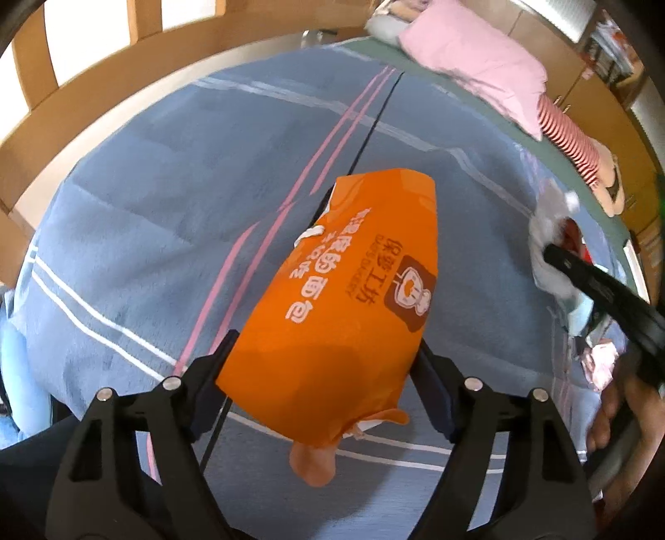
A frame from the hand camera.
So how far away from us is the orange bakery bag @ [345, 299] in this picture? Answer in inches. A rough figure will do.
Somewhere near 3 inches.
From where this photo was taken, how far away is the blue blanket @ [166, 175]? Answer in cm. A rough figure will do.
That's 18 centimeters.
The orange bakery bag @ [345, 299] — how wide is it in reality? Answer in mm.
It's about 64 millimeters across.
